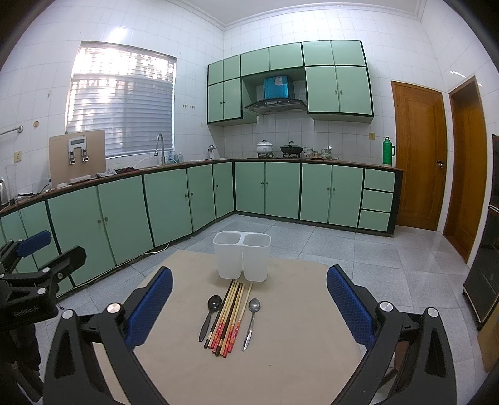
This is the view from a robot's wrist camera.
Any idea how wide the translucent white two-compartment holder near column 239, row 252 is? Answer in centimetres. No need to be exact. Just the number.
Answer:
14
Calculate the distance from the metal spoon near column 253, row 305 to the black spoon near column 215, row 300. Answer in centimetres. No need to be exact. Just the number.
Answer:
9
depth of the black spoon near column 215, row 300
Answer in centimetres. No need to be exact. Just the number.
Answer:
42
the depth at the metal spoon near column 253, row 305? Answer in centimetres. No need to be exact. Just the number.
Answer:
42
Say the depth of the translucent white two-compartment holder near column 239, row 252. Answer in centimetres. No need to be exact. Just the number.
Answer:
49
